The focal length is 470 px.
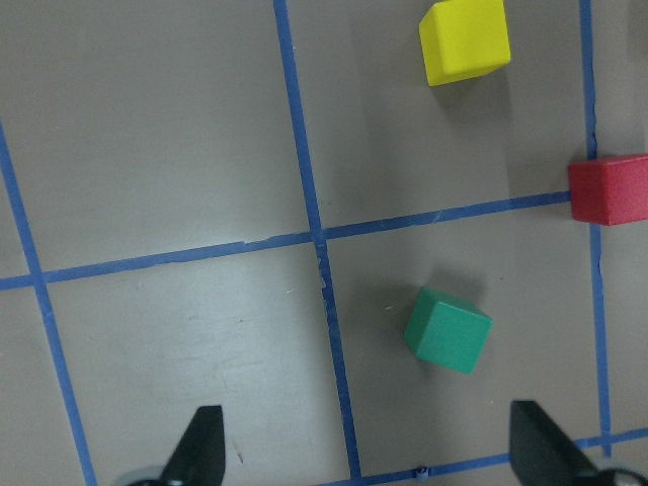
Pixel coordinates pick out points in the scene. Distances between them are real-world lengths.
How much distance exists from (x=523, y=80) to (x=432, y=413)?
0.302 m

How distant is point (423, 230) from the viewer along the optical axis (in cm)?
40.4

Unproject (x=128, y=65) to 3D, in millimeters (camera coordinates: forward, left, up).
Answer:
(371, 157, 142)

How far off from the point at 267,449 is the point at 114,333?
0.172 metres

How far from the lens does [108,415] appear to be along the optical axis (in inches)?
16.44

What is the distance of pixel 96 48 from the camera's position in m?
0.368

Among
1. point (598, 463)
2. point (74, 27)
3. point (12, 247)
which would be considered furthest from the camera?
point (598, 463)

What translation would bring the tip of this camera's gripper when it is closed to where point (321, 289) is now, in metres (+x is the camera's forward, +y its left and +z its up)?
(0.248, 0.017, 0.019)

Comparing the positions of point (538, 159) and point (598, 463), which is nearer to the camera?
point (538, 159)

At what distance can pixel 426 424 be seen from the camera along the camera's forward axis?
0.434 metres

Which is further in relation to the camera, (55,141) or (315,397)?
(315,397)

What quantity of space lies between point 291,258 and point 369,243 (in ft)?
0.224

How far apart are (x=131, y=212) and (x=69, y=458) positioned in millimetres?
233

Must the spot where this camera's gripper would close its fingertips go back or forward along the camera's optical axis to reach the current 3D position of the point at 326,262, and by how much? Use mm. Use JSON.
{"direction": "forward", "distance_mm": 244}

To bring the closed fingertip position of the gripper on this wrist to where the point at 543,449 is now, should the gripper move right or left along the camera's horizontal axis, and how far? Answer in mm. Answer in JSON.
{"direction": "right", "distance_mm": 44}

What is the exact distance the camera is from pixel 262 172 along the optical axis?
1.279ft

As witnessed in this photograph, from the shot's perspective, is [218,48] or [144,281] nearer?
[218,48]

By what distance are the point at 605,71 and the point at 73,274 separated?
18.81 inches

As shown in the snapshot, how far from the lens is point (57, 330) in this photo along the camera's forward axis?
40.3 centimetres

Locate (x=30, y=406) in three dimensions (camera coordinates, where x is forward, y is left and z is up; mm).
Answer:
(412, 261, -143)

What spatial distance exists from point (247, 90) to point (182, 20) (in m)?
0.072

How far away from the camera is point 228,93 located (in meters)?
0.378

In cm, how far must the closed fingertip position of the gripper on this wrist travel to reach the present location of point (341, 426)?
29.1

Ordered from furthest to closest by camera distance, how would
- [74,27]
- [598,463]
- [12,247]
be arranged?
[598,463] > [12,247] > [74,27]

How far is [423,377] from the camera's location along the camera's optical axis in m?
0.426

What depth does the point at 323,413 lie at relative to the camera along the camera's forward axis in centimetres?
42.7

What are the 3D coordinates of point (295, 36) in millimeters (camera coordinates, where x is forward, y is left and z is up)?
(374, 25, 165)
